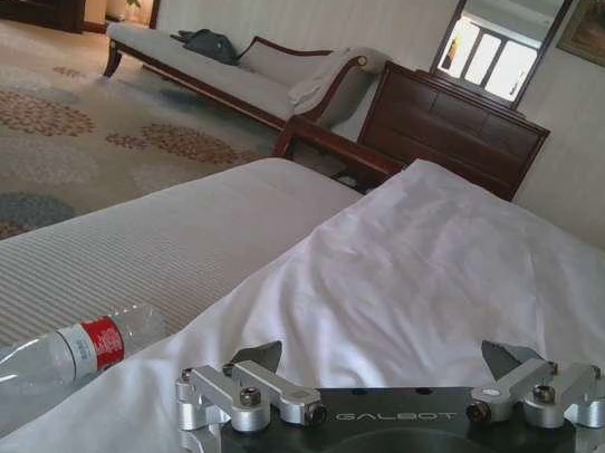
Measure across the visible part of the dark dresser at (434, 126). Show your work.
Actual size ≈ 113.7 cm
Edge pixels: (373, 101), (529, 165)
Size in pixels = √((529 − 373)² + (165 − 101)²) = 169 px
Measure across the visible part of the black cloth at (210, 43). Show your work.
Actual size ≈ 49.1 cm
Edge pixels: (178, 32), (237, 54)
Size in pixels = √((237 − 178)² + (54 − 32)²) = 63 px
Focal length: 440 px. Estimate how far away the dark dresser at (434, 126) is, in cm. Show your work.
Distance from the camera = focal length × actual size ÷ size in pixels = 440 × 113.7 ÷ 169 = 296.0 cm
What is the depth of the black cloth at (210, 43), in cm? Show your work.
Distance from the camera = focal length × actual size ÷ size in pixels = 440 × 49.1 ÷ 63 = 342.9 cm
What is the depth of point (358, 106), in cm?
325.7
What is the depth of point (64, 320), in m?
0.607
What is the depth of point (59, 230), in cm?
77.6
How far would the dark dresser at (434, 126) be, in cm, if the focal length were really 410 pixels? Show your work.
Distance from the camera = focal length × actual size ÷ size in pixels = 410 × 113.7 ÷ 169 = 275.8 cm
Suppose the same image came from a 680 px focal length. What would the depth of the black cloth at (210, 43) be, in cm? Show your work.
Distance from the camera = focal length × actual size ÷ size in pixels = 680 × 49.1 ÷ 63 = 530.0 cm
